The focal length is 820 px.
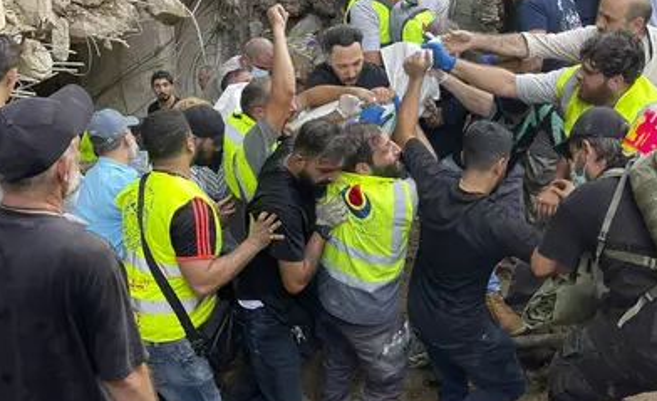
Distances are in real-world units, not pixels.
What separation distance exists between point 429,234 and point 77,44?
18.8 feet

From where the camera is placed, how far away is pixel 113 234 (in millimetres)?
4191

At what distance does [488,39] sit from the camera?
5.34 metres

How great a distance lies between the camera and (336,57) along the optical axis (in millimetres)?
5111

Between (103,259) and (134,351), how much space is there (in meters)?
0.38

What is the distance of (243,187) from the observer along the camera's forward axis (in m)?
4.63

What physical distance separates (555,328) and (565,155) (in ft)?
4.11

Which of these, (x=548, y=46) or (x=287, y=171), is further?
(x=548, y=46)

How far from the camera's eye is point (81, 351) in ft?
9.22

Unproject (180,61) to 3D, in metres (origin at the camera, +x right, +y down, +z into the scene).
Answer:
(-1.76, -1.65, 9.89)

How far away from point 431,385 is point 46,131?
11.5 feet

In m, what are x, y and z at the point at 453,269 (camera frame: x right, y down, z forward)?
(0.66, 0.36, 4.30)

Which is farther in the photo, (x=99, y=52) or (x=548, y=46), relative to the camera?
(x=99, y=52)

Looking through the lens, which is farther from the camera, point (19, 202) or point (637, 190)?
point (637, 190)

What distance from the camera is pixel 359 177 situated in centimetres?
418

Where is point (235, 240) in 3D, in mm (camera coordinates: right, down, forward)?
(-538, 234, 4802)

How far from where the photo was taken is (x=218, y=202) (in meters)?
4.92

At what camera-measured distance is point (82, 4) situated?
7.75 metres

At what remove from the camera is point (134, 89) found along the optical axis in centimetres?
955

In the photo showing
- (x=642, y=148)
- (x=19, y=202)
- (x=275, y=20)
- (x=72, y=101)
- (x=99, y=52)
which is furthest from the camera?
(x=99, y=52)

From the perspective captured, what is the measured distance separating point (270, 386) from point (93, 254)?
6.49ft

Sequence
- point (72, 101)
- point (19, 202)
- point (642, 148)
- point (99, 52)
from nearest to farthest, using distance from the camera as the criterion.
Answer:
point (19, 202) → point (72, 101) → point (642, 148) → point (99, 52)

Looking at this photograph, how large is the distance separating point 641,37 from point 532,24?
1.11 m
